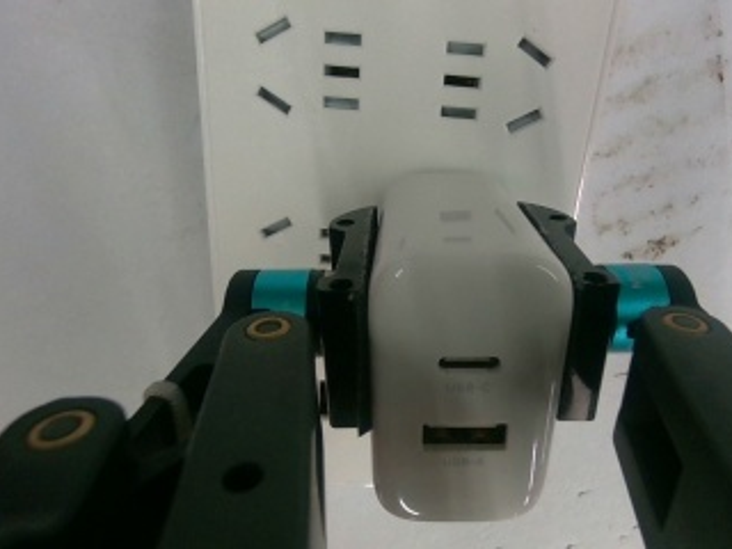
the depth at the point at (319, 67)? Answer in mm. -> Depth: 105 mm.
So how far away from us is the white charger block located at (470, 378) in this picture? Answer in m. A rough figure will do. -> It's roughly 0.08 m from the lens.
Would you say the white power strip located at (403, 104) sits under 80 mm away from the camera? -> no
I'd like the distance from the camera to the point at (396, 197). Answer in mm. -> Maybe 96 mm.
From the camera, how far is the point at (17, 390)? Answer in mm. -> Estimated at 179 mm.
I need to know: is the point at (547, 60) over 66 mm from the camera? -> yes
